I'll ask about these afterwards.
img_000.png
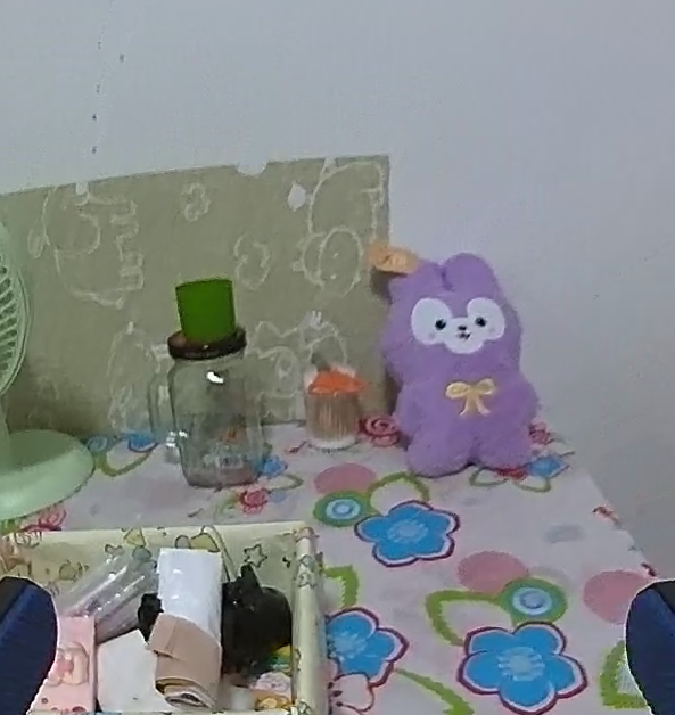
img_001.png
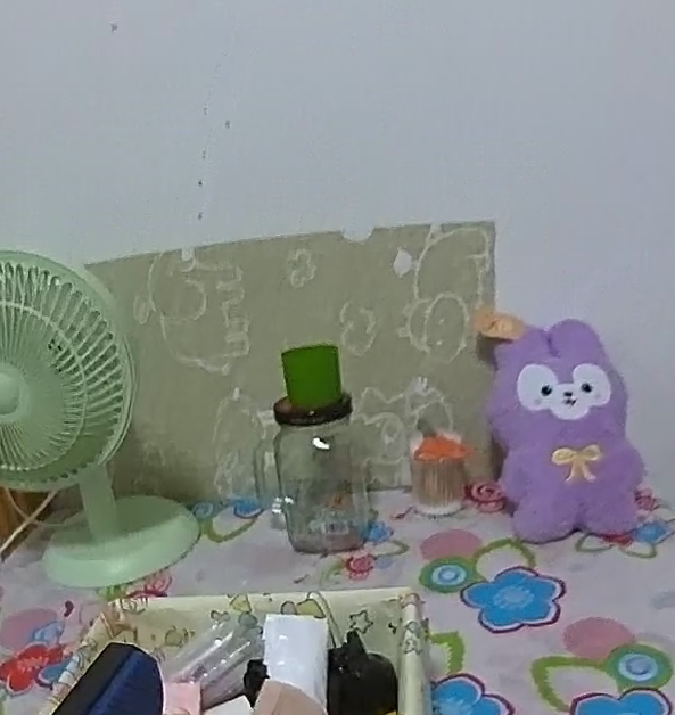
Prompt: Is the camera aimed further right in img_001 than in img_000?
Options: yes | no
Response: no

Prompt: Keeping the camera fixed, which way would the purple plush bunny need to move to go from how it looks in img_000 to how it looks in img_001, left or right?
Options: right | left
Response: right

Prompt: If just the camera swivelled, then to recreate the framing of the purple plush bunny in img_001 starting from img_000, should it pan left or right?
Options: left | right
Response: left

